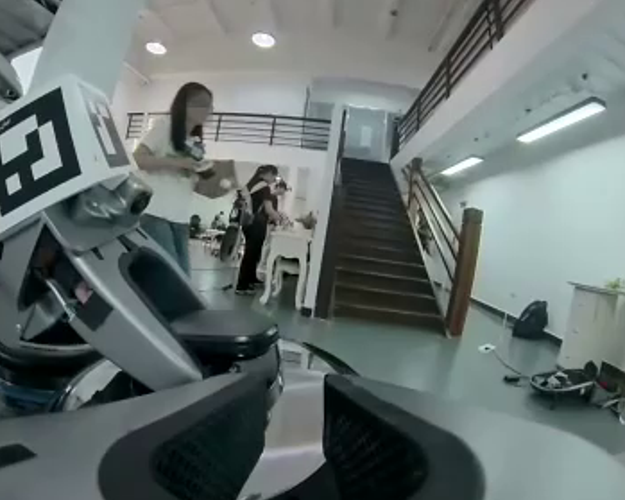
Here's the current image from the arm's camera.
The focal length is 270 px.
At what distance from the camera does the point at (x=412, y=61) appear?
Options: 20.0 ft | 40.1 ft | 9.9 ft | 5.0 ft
20.0 ft
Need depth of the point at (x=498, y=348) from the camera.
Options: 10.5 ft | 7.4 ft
7.4 ft
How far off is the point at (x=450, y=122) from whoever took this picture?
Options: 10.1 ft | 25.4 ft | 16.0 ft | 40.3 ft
10.1 ft
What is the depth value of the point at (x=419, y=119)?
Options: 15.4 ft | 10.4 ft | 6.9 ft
15.4 ft
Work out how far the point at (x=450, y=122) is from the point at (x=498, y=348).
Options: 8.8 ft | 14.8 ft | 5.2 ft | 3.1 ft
8.8 ft
